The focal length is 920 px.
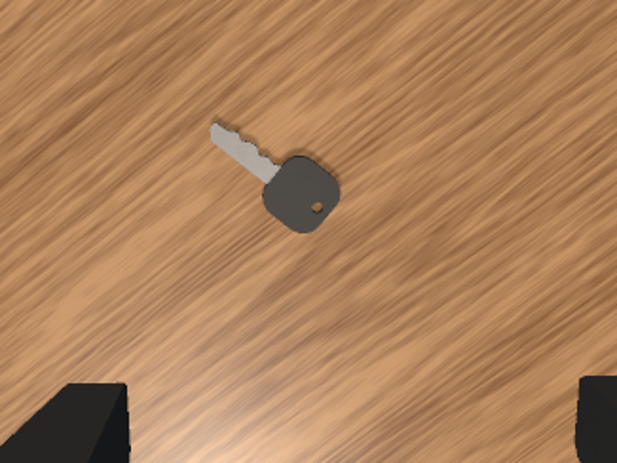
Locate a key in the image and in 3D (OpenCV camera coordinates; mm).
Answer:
[285,183], at (-8, -17, 314)

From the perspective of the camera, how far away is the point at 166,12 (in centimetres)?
30.1

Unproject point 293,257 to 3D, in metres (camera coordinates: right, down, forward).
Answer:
(-0.005, 0.009, 0.325)

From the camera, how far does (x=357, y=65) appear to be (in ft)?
1.01

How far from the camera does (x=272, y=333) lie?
33.2 centimetres

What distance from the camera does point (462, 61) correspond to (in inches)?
12.23

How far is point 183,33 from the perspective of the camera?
30.3cm

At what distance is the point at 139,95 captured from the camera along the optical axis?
30.8cm

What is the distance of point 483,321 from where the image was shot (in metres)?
0.34

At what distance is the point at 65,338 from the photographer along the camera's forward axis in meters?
0.33

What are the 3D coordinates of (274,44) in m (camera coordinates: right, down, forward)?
(-0.011, -0.063, 0.306)
